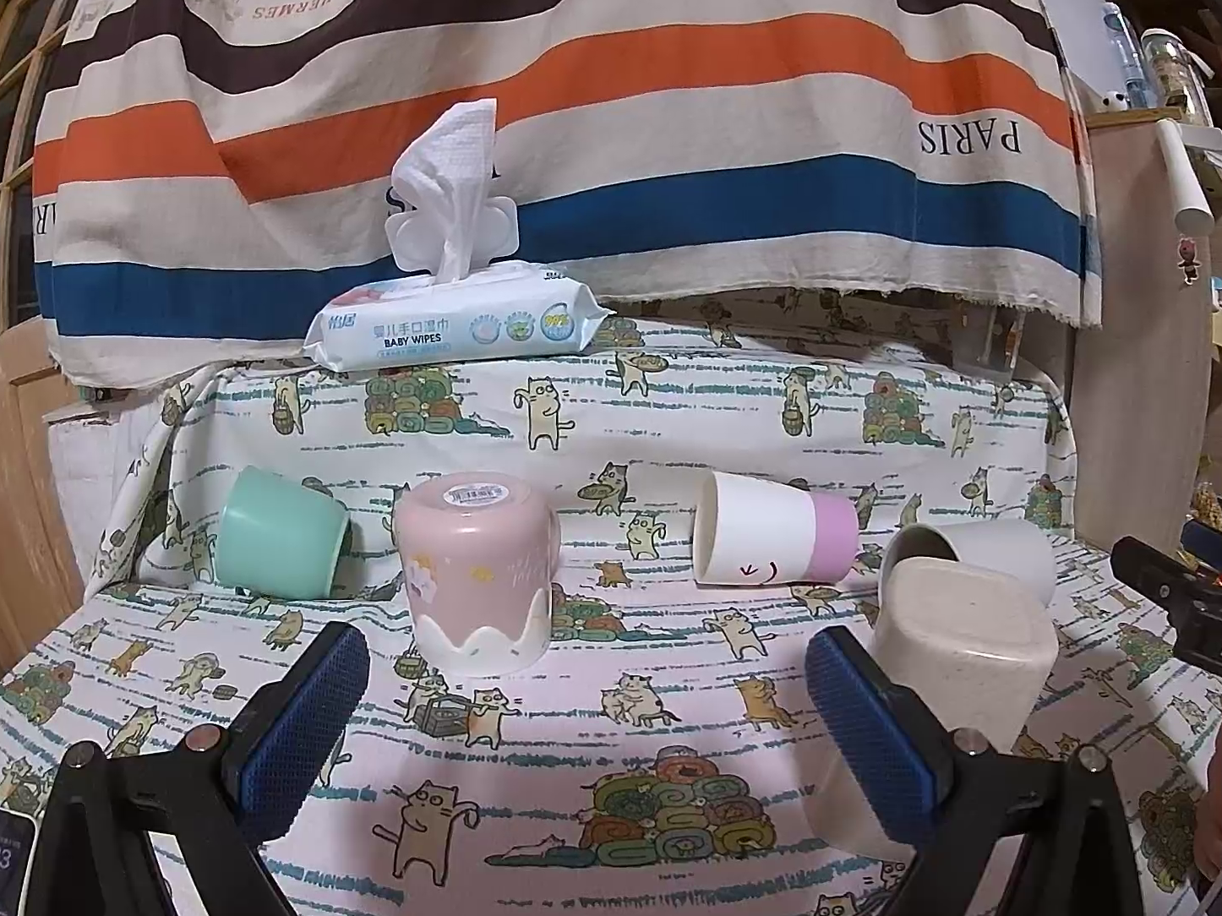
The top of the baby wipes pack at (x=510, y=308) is 209 millimeters above the table.
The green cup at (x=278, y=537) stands 78 millimeters high.
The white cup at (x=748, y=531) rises 74 millimeters from the table.
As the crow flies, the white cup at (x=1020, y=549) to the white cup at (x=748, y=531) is 183 millimeters.
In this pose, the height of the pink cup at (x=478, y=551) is 92 millimeters.
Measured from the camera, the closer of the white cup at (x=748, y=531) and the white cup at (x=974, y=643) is the white cup at (x=974, y=643).
